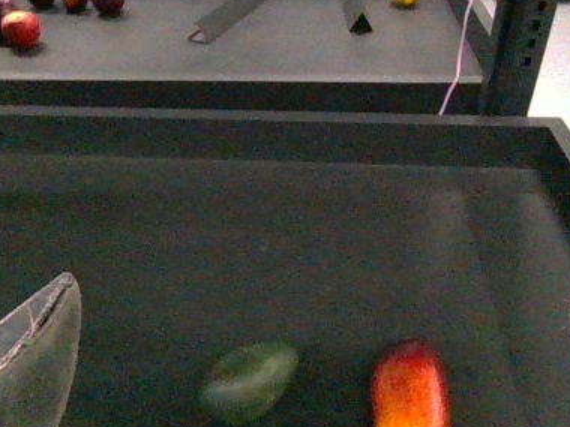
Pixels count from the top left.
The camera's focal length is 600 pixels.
### which one is more distant the spot at pixel (x=549, y=280) or the spot at pixel (x=402, y=5)
the spot at pixel (x=402, y=5)

### When you look at this photo, can you tell me which of the two, the spot at pixel (x=461, y=310) or the spot at pixel (x=450, y=189), is positioned farther away from the camera that took it?
the spot at pixel (x=450, y=189)

### What depth would a depth sensor at the camera report for the spot at pixel (x=378, y=262)? [millimeters]
685 millimeters

